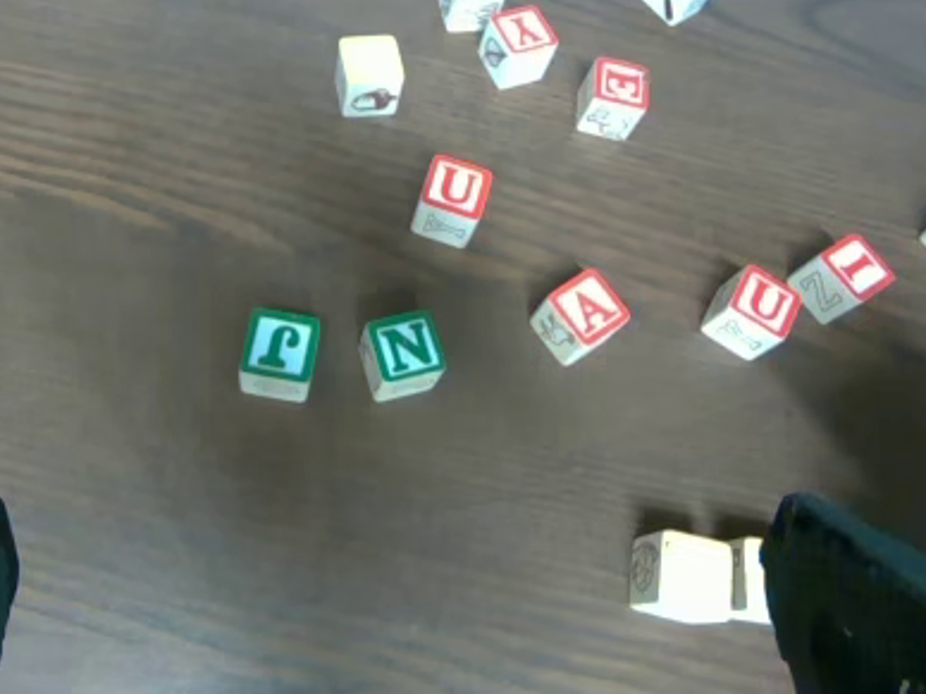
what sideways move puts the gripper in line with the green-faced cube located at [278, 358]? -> left: 0.044 meters
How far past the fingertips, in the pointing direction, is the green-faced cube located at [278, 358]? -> 0.206 meters
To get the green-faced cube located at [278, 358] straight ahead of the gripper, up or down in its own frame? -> down
